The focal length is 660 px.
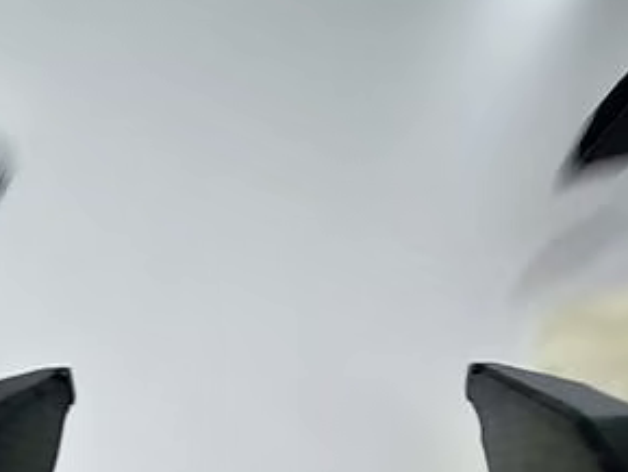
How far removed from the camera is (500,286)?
0.299m

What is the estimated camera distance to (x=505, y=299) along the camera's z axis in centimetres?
29.3

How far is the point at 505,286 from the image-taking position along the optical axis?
0.984ft

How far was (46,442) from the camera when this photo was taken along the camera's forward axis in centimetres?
9.0

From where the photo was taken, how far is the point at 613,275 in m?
0.318

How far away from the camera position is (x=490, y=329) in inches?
10.83

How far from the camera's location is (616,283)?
12.28 inches
